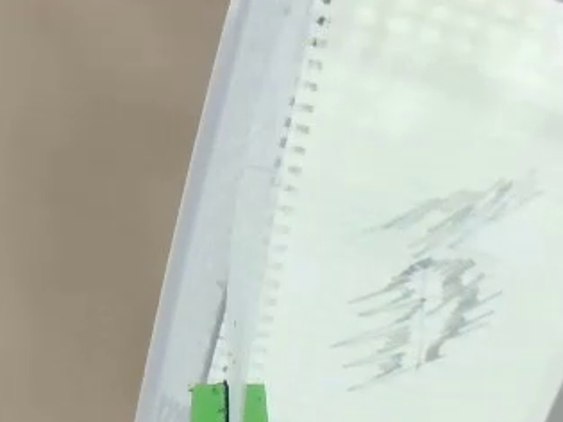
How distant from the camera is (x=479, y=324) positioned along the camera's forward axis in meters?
0.27

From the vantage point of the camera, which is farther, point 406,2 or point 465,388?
point 465,388

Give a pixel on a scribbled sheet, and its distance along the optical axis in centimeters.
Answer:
[467,281], 26.0 centimeters

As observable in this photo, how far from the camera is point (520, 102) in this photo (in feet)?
0.78

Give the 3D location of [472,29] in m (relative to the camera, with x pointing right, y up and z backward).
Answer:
(0.071, 0.069, -0.232)

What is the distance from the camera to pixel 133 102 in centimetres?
26.7

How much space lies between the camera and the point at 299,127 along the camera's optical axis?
0.825 feet

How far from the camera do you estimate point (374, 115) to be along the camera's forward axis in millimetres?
248

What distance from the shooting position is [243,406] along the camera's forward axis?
13.5 cm

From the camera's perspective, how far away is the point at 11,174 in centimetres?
28.6

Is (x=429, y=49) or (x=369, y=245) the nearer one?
(x=429, y=49)

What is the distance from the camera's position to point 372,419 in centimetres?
28.7

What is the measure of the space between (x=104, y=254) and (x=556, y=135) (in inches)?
7.92

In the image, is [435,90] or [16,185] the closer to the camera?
[435,90]

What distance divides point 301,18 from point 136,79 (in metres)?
0.07

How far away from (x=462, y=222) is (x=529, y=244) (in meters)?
0.03

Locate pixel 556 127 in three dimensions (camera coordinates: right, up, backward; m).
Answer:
(0.106, 0.034, -0.237)

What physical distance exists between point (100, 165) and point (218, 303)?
7.9 centimetres
